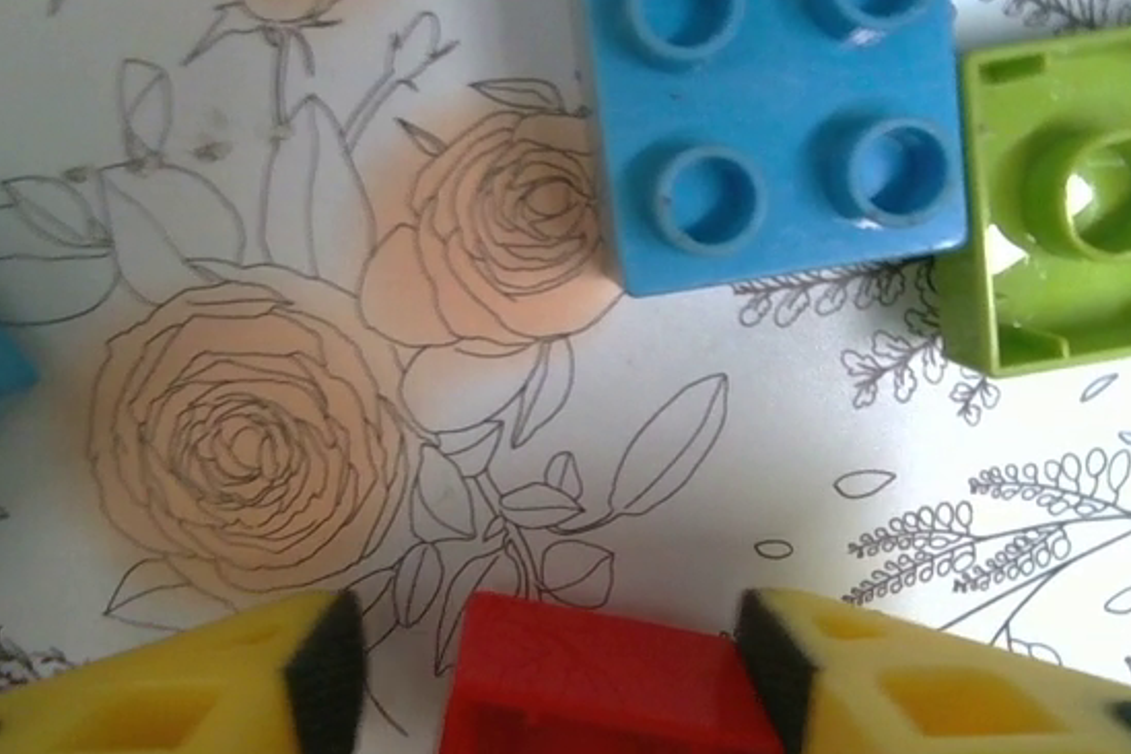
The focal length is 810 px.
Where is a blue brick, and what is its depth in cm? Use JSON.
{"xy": [759, 54], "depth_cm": 6.9}
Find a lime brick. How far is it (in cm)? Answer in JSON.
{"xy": [1074, 198], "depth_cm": 8.2}
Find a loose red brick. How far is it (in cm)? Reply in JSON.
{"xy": [608, 713], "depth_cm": 7.5}
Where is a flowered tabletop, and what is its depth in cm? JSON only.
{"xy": [283, 250], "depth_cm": 9.0}
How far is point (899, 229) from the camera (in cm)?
7.1
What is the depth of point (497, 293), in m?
0.091
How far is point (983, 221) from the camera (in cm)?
7.7
